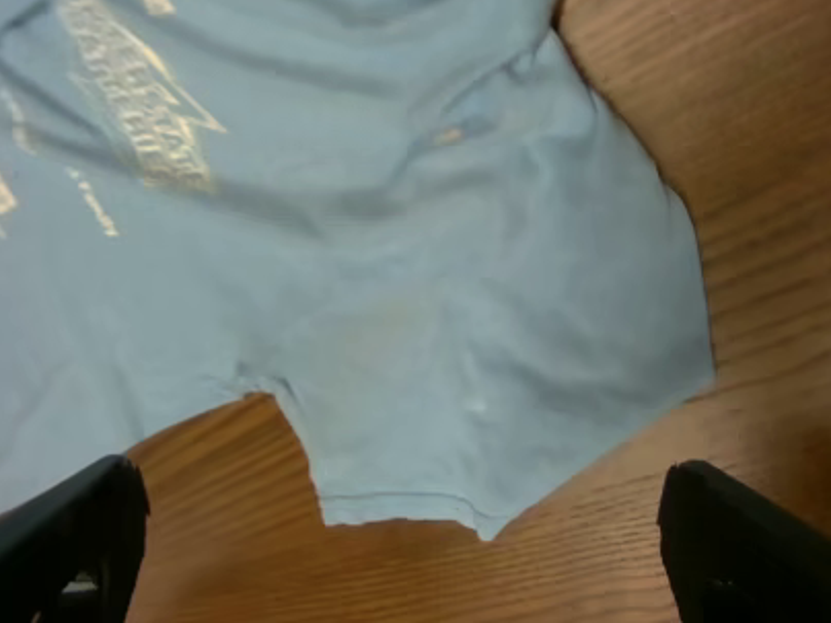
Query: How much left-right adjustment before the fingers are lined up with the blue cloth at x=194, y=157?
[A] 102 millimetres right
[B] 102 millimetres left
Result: [B]
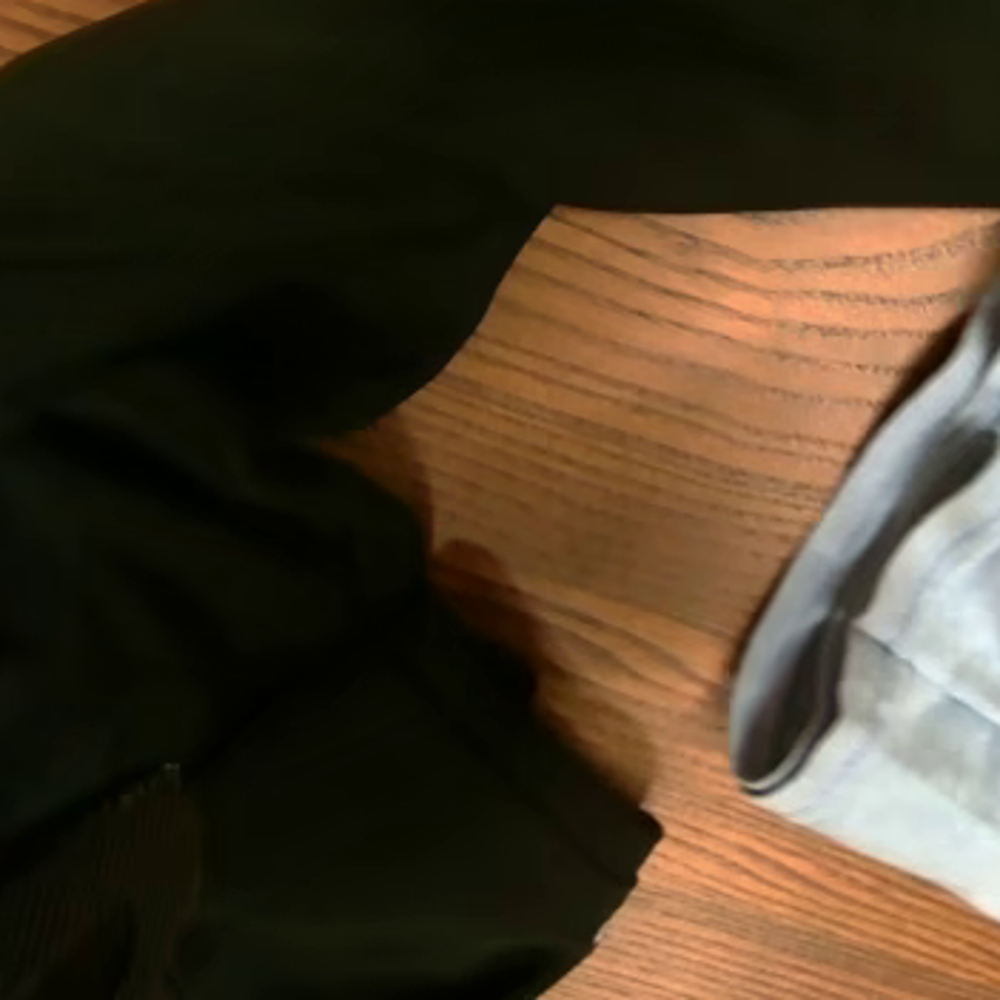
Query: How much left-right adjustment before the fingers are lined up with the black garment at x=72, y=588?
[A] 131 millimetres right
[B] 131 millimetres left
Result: [B]
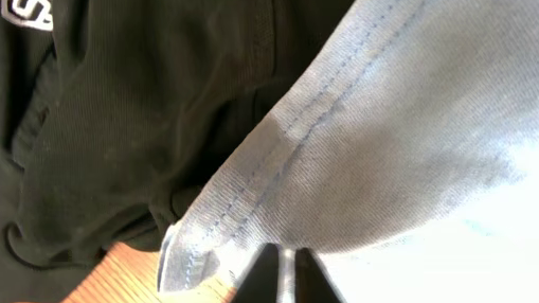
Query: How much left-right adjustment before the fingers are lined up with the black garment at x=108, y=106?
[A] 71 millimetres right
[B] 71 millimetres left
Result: [B]
